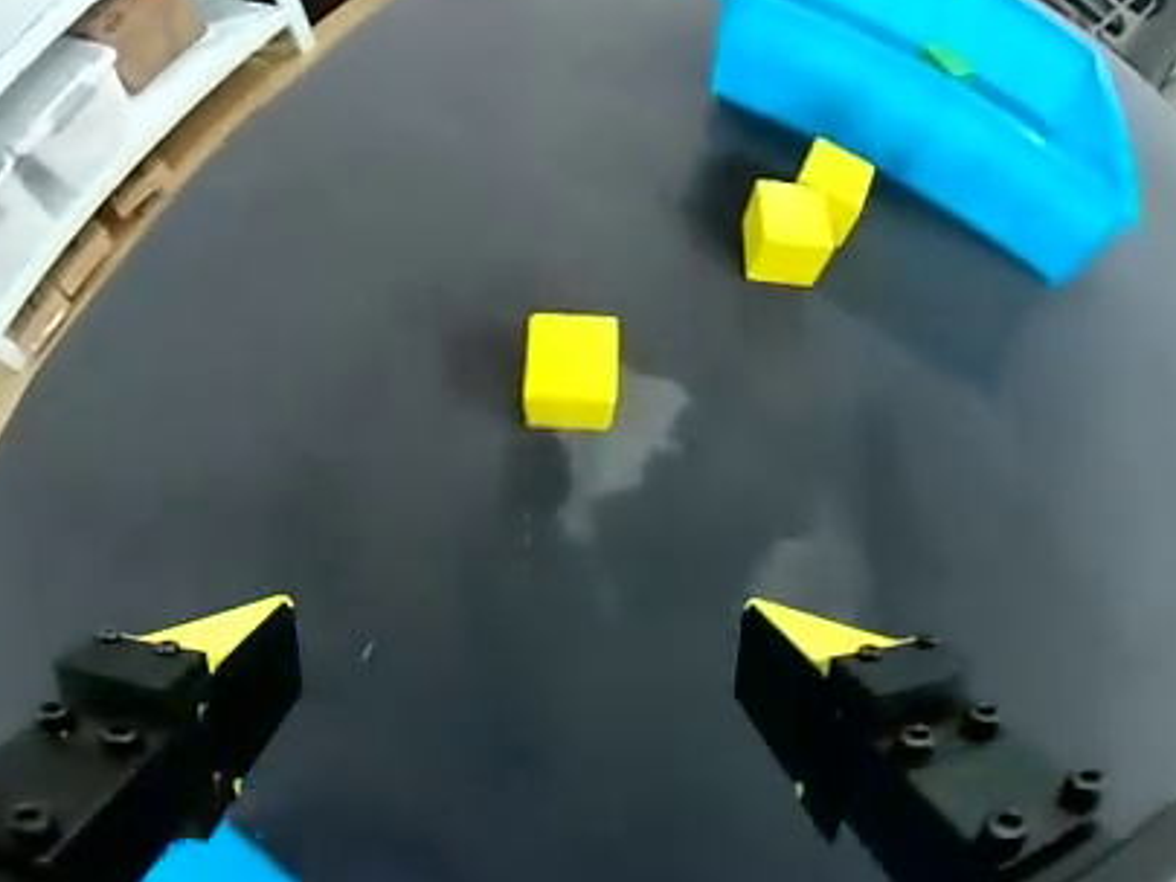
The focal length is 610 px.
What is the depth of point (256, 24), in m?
1.244
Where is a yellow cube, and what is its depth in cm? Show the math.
Location: (567, 390)
Opposite edges: (527, 370), (617, 374)
Span in pixels = √((617 − 527)² + (374 − 370)²) = 90 px
True span ≈ 3.0 cm
Distance from the camera = focal length × true span / span in pixels = 610 × 3.0 / 90 = 20.3 cm
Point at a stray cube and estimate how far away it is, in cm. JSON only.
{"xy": [831, 172], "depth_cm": 22.2}
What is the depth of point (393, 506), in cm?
21.6
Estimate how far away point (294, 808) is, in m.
0.174
